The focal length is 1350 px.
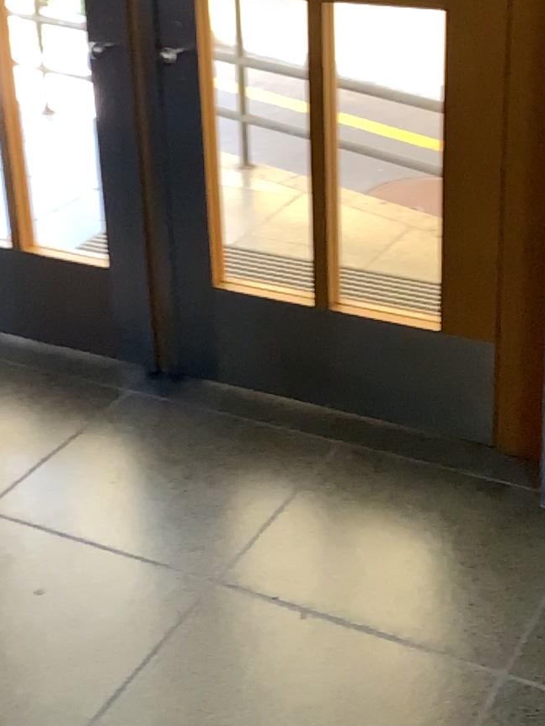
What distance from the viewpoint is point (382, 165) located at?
3477 millimetres

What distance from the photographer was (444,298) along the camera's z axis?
352 cm

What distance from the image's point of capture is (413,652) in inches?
116

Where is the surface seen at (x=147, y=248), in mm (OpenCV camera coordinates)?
(-365, -337, 3918)

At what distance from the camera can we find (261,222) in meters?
4.73

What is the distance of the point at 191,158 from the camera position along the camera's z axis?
3728 millimetres

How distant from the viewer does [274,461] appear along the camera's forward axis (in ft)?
11.9

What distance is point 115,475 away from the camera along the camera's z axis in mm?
3587

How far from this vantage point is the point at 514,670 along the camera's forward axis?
2867mm

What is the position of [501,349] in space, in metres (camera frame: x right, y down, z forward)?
(0.59, -0.04, 3.46)

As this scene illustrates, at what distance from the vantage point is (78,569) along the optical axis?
322cm
